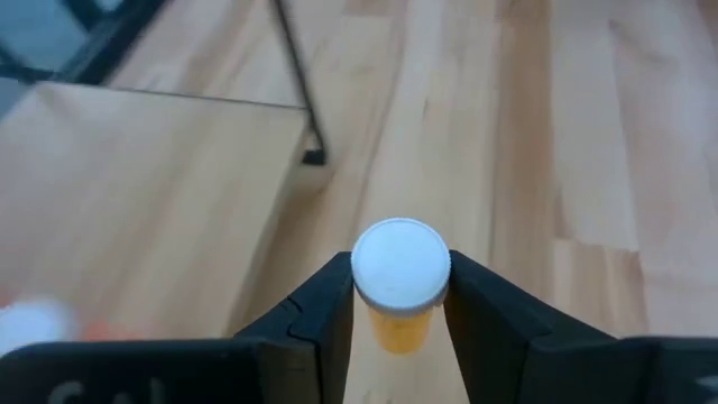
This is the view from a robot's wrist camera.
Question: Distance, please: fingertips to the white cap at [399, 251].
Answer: ~1.7 centimetres

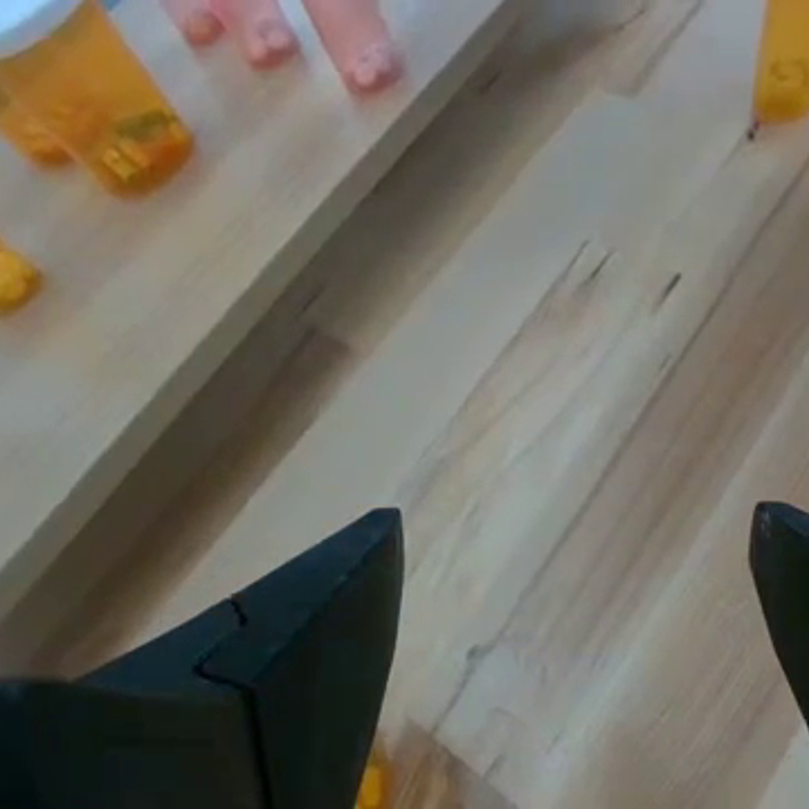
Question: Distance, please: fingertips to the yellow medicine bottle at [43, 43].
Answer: ~22.6 centimetres

